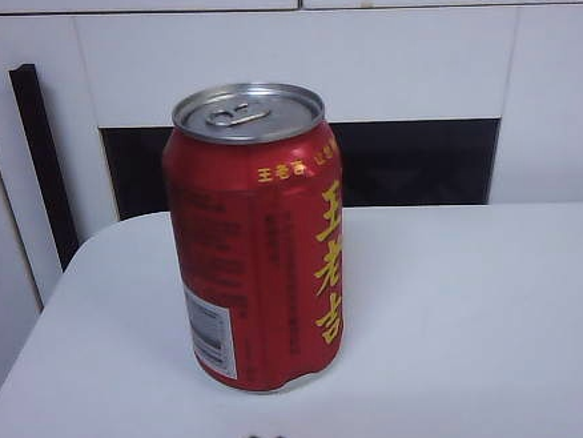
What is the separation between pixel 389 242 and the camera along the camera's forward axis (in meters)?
0.33

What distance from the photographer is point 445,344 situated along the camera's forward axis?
0.862ft

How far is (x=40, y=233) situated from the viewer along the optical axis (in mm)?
427

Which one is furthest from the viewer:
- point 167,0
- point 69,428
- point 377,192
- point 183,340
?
point 377,192

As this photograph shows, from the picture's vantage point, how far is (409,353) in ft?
0.85

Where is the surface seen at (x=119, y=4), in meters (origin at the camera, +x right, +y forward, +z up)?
(-0.097, 0.347, 0.121)

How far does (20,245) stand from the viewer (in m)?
0.43

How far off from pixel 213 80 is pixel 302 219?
192mm

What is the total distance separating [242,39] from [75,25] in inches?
3.74

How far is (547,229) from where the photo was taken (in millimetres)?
339

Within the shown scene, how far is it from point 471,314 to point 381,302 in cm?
4.2

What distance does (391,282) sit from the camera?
302mm

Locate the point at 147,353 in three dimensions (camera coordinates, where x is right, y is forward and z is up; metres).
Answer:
(-0.063, 0.268, -0.059)

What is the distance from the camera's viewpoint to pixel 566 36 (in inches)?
13.88

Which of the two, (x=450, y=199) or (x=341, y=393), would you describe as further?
(x=450, y=199)

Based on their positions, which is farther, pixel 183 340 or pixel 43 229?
pixel 43 229

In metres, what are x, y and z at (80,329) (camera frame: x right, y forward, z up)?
(-0.097, 0.284, -0.051)

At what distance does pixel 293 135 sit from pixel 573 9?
9.41 inches

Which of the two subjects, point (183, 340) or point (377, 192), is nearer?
point (183, 340)

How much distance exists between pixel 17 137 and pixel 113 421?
0.23 meters

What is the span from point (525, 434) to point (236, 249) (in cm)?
12.6

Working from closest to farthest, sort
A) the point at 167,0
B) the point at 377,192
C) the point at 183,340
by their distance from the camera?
the point at 183,340 → the point at 167,0 → the point at 377,192

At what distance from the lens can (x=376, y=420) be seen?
9.04 inches
